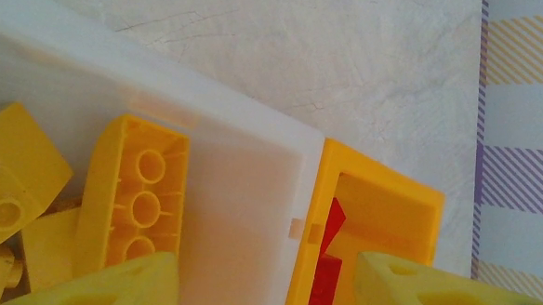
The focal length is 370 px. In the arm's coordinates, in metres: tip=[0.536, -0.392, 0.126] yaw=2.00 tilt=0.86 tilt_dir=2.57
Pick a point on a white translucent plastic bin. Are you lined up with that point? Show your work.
White translucent plastic bin: pixel (250, 224)
Going straight down, the gripper lands at: (153, 224)
Gap right in the image ≈ 0.023 m
Gap up in the image ≈ 0.000 m
Image right, in the arm's axes = (cos(yaw), sin(yaw)) = (cos(2.00), sin(2.00)) = (-0.416, 0.909)
Image up, in the arm's axes = (-sin(yaw), cos(yaw)) = (-0.909, -0.416)
Move = gap right * image right + gap up * image up = 0.023 * (-0.416, 0.909) + 0.000 * (-0.909, -0.416) = (-0.010, 0.021) m
Target = tip + move = (0.536, -0.392) + (-0.010, 0.021) = (0.526, -0.371) m
Distance to move = sqrt((-0.010)^2 + 0.021^2) = 0.023 m
Lined up (within 0.02 m)? 0.023 >= 0.02, so no
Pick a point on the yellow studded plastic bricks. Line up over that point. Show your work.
Yellow studded plastic bricks: pixel (13, 159)
Going straight down, the gripper lands at: (153, 224)
Gap right in the image ≈ -0.042 m
Gap up in the image ≈ 0.027 m
Image right, in the arm's axes = (cos(yaw), sin(yaw)) = (cos(2.00), sin(2.00)) = (-0.416, 0.909)
Image up, in the arm's axes = (-sin(yaw), cos(yaw)) = (-0.909, -0.416)
Move = gap right * image right + gap up * image up = -0.042 * (-0.416, 0.909) + 0.027 * (-0.909, -0.416) = (-0.007, -0.049) m
Target = tip + move = (0.536, -0.392) + (-0.007, -0.049) = (0.529, -0.441) m
Distance to move = sqrt((-0.007)^2 + (-0.049)^2) = 0.049 m
Lined up to begin with (within 0.02 m)? 0.049 >= 0.02, so no
